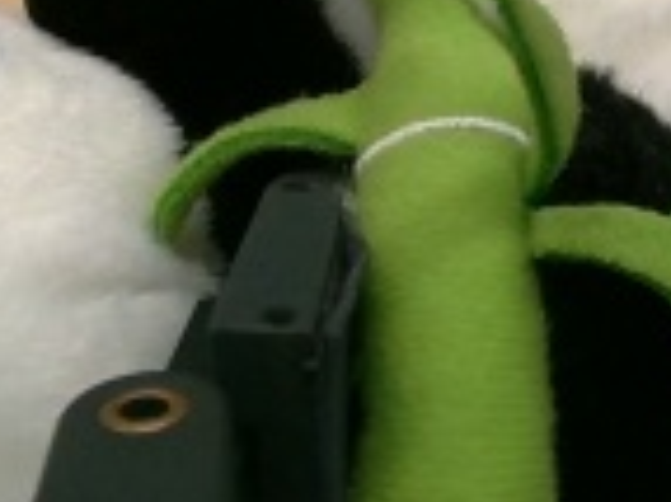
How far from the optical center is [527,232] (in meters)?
0.09

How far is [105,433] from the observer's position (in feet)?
0.21

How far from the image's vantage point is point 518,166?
0.09 metres

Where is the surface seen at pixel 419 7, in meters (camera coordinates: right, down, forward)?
(0.008, -0.024, 0.099)

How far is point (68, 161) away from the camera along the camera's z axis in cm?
9.6

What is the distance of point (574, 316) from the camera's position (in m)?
0.09

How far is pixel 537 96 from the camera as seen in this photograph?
0.09 meters

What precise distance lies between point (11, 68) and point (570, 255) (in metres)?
0.06

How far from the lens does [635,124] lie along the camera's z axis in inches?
3.77

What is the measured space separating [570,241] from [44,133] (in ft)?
0.16

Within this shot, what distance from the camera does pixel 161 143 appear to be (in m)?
0.10

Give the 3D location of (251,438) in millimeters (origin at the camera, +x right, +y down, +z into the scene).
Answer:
(-5, 12, 69)

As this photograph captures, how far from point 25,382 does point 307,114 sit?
3.5cm

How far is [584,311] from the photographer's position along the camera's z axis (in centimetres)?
9.1

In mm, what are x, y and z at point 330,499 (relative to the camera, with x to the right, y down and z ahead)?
(0, 17, 70)

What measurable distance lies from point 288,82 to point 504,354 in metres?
0.06
